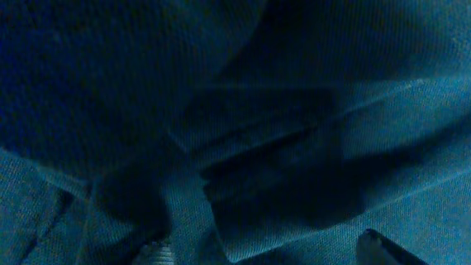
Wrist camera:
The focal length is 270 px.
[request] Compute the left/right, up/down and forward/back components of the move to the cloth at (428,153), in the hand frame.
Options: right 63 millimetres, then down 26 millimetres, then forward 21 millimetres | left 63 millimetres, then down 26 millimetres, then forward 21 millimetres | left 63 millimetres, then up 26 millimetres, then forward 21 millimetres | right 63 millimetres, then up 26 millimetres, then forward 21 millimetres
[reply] right 63 millimetres, then up 26 millimetres, then forward 21 millimetres
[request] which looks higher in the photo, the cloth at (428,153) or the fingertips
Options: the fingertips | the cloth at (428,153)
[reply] the cloth at (428,153)
